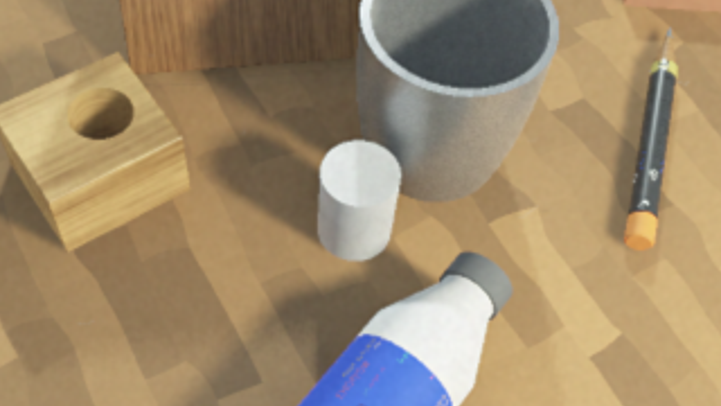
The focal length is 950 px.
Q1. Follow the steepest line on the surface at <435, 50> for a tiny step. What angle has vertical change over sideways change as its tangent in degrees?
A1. 83

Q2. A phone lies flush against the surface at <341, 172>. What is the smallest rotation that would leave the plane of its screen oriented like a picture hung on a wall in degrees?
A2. 90

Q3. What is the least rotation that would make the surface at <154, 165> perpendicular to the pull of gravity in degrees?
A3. 89

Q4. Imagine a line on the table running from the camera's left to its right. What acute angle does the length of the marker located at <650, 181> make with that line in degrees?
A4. 75

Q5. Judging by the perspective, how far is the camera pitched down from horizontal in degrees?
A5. 56

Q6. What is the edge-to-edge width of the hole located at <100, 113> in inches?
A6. 1.2

